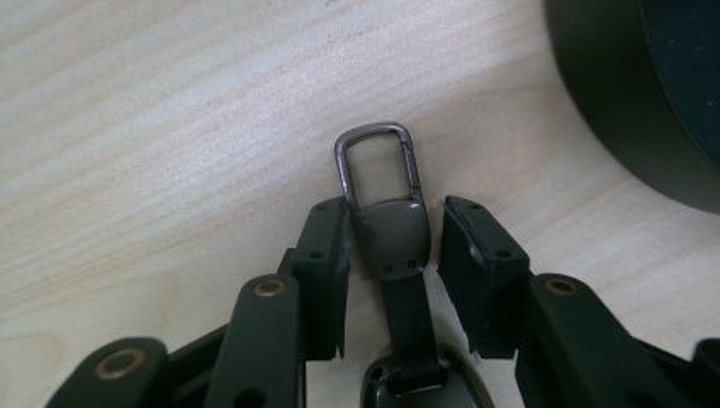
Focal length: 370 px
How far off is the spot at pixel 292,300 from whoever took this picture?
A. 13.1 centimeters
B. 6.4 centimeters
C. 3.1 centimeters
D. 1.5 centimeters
B
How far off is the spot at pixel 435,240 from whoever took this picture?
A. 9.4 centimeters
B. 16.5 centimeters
A
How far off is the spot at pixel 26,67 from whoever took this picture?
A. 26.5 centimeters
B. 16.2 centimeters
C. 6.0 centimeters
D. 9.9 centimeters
D
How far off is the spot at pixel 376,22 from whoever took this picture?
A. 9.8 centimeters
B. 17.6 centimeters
A
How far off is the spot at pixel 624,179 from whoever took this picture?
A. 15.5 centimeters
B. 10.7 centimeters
B
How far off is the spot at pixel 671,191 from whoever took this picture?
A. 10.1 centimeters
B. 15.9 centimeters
A
